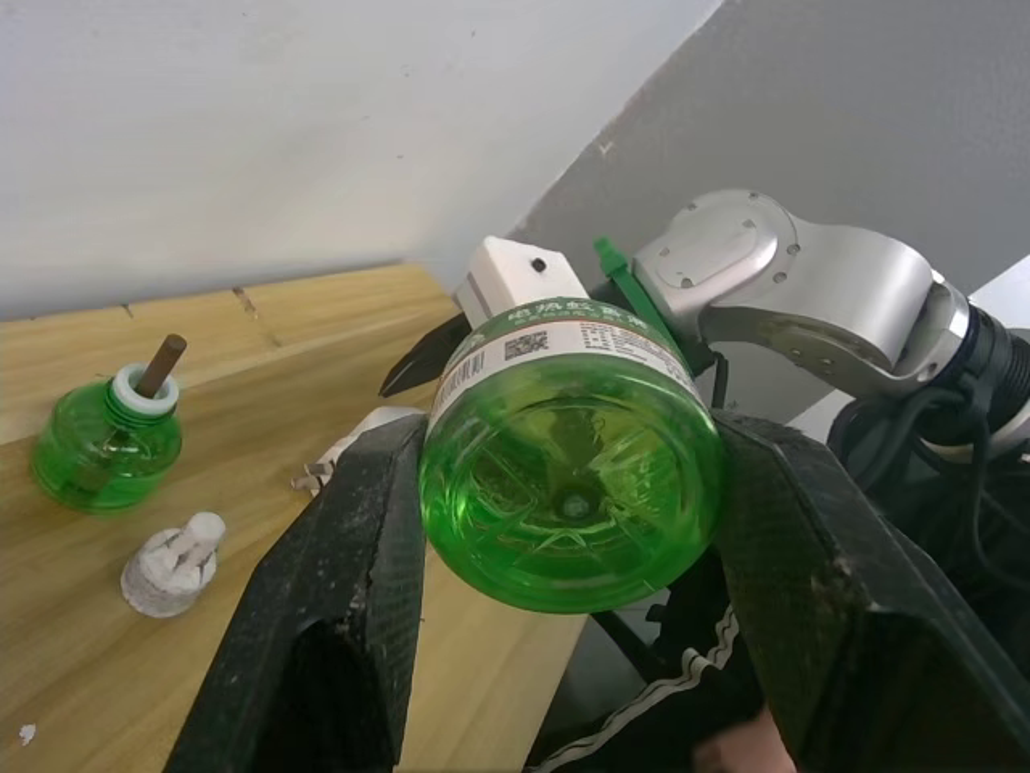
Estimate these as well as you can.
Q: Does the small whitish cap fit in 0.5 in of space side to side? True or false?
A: false
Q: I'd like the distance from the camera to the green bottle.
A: 3.7 in
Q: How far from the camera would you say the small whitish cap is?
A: 9.0 in
